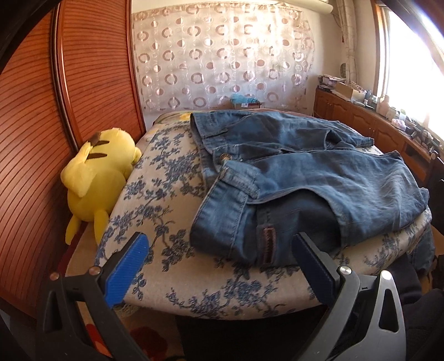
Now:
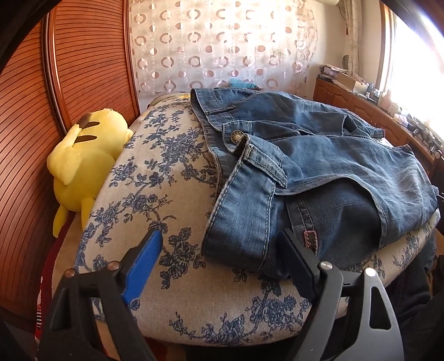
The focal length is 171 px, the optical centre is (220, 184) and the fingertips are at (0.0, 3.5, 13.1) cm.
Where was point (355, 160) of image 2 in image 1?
[334, 172]
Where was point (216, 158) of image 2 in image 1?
[205, 177]
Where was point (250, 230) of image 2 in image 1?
[221, 227]
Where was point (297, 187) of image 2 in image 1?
[266, 197]
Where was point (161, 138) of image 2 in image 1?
[165, 160]
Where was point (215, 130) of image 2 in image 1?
[208, 153]
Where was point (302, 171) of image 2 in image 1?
[278, 185]
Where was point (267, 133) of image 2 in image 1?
[251, 154]
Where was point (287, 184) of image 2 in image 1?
[259, 195]
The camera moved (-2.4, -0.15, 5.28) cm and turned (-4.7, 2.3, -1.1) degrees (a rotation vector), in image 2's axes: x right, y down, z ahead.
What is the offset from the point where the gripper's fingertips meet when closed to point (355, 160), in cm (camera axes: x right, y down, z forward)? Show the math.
Match in image 1: (334, 172)
Lens distortion: too large to triangulate
Depth by eye ≈ 21.3 cm
Right of the camera ≈ 22.2 cm
Down from the camera ≈ -3.9 cm
From the fingertips = (right, down, depth) − fingertips = (22.2, -3.9, 21.3) − (0.0, 3.5, 13.1) = (22.2, -7.4, 8.2) cm
Between the fingers? no
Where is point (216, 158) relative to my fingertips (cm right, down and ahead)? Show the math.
Match in image 1: (205, 177)
Lens distortion: small
Without the rotation = (205, 177) rotated by (4.7, -2.3, 1.1) degrees = (198, 162)
Shift in x = 198 − 216 = -18 px
Pixels from centre = 198 − 220 = -22 px
Depth = (focal length × move right − pixels from centre × move ahead) / shift = (171 × (-2.4) − (-22) × 5.28) / (-18) = (-410.4 − (-116.16)) / (-18) = -294.24 / (-18) = 16.3 cm
Right of the camera = (x − centre x) × depth / focal length = (216 − 220) × 16.3 / 171 = -0.4 cm
Down from the camera = (y − centre y) × depth / focal length = (158 − 184) × 16.3 / 171 = -2.5 cm
From the fingertips = (right, down, depth) − fingertips = (-0.4, -2.5, 16.3) − (0.0, 3.5, 13.1) = (-0.4, -6.0, 3.2) cm
Between the fingers? no
